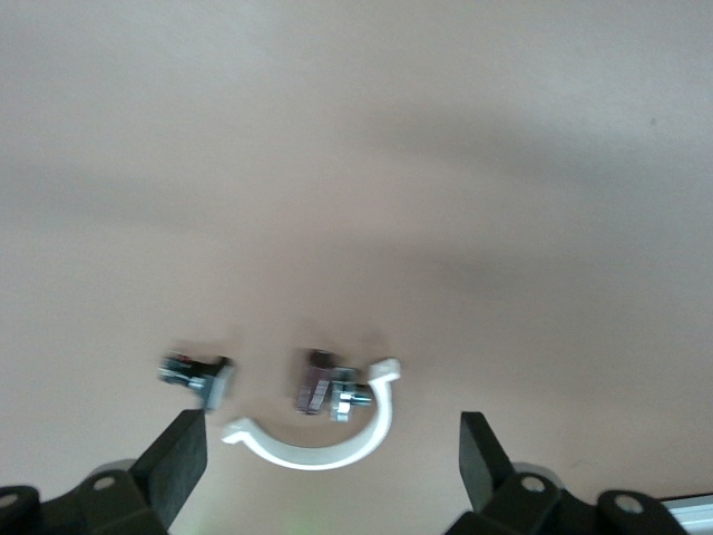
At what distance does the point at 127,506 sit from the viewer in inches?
3.72

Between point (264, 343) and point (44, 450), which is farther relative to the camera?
point (44, 450)

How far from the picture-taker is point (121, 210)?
1.213ft

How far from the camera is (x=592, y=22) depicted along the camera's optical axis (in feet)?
1.04

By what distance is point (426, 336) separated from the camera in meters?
0.43

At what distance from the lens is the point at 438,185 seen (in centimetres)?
36.7

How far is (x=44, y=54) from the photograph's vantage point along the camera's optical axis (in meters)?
0.32

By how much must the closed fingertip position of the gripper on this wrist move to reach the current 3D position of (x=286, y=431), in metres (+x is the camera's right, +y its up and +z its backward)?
(-0.071, -0.115, -0.314)

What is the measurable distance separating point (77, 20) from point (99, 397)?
0.35 m

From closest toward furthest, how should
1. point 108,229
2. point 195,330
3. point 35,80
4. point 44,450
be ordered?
point 35,80, point 108,229, point 195,330, point 44,450

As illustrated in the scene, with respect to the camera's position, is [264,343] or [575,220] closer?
[575,220]

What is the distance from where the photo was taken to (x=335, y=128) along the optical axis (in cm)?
34.6

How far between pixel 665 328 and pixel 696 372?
7.6cm

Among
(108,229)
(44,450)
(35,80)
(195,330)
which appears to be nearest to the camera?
(35,80)

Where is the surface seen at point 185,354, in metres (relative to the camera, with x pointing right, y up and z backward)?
(-0.176, -0.083, -0.433)

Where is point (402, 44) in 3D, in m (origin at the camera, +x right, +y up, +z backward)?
(0.032, 0.171, -0.321)

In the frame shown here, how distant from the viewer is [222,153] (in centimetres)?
35.2

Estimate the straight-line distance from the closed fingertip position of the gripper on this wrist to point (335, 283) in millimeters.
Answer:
244

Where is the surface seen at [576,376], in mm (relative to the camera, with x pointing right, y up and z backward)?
(228, -109, -452)

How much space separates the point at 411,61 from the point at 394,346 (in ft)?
0.84

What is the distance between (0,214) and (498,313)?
456 mm

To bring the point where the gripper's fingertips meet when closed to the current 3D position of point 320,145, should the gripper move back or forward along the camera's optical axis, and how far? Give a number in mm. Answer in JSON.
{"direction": "forward", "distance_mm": 187}

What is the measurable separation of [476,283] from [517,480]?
0.31m

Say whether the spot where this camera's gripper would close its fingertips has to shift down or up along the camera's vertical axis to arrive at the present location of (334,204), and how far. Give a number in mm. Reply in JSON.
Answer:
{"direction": "up", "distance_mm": 120}

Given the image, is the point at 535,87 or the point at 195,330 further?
the point at 195,330

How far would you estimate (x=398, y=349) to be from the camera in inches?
17.07

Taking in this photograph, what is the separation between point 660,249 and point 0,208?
0.59 metres
